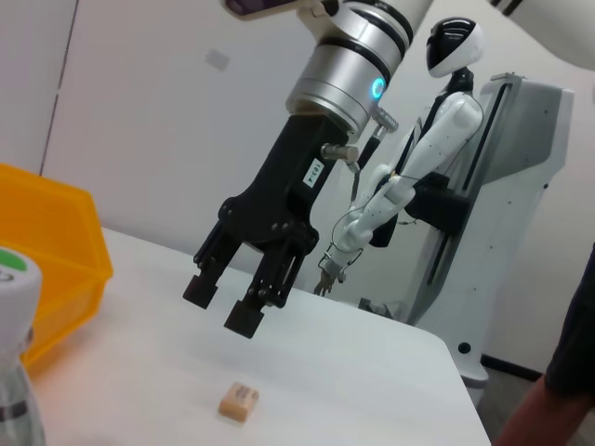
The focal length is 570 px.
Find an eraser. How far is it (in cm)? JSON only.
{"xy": [238, 401], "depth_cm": 42.8}
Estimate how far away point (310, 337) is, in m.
0.623
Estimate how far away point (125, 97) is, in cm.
77.4
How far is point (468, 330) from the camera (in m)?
2.047
